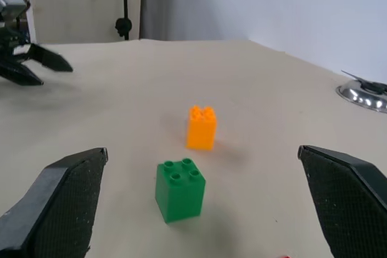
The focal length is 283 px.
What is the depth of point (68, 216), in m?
0.070
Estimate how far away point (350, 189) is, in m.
0.072
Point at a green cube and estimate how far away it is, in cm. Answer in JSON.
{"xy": [180, 190], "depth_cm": 21.7}
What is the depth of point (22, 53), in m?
0.419
